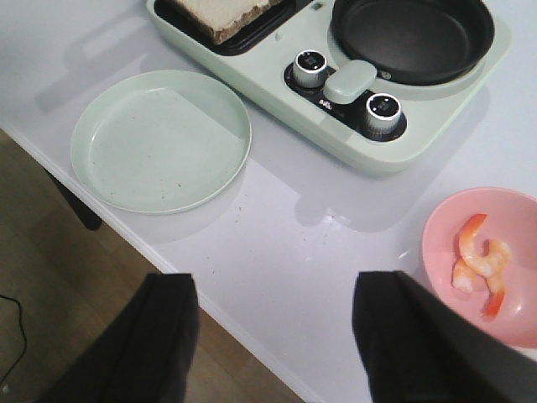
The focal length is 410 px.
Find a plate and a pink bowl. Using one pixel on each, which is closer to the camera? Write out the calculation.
Plate: at (162, 139), depth ~ 45.2 cm
Pink bowl: at (522, 281), depth ~ 35.9 cm
Compare the depths: 35.9 < 45.2
Answer: pink bowl
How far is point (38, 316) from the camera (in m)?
1.196
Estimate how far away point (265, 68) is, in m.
0.428
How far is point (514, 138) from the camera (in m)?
0.460
